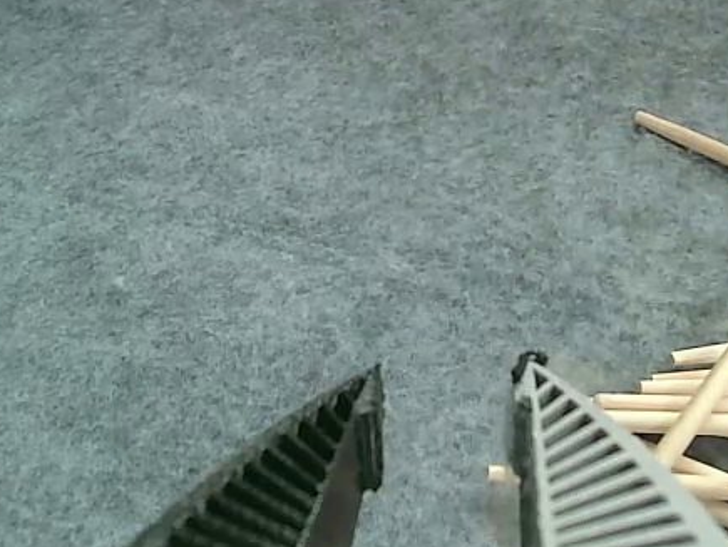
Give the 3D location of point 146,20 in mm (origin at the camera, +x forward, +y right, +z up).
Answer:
(290, -82, 95)

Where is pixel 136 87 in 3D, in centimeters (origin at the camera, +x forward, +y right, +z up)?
(27.1, -8.0, 6.6)

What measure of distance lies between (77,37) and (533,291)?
193 millimetres

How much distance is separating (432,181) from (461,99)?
0.036 metres

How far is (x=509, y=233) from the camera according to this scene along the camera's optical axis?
0.234m

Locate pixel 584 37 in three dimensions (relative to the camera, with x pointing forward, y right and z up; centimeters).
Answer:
(27.2, 8.0, 8.5)

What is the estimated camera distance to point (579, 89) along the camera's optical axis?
0.260 m

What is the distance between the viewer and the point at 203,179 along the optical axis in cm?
24.6

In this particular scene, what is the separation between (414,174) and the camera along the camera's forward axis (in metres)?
0.245

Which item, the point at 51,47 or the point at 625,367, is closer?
the point at 625,367

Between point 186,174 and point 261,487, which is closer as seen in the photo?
point 261,487

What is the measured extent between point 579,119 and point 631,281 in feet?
0.206

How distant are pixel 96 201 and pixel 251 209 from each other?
50 millimetres

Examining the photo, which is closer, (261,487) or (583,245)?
(261,487)

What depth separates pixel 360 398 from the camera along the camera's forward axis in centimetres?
13.3

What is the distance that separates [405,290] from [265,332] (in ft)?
0.141

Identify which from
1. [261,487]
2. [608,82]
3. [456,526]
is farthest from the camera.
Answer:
[608,82]

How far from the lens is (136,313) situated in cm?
22.3

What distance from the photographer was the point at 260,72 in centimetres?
27.1

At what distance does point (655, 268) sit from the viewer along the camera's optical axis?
0.224m

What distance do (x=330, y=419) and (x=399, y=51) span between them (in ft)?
0.597

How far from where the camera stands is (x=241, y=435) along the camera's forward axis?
203 mm

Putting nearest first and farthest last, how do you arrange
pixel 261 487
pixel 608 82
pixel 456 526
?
pixel 261 487
pixel 456 526
pixel 608 82
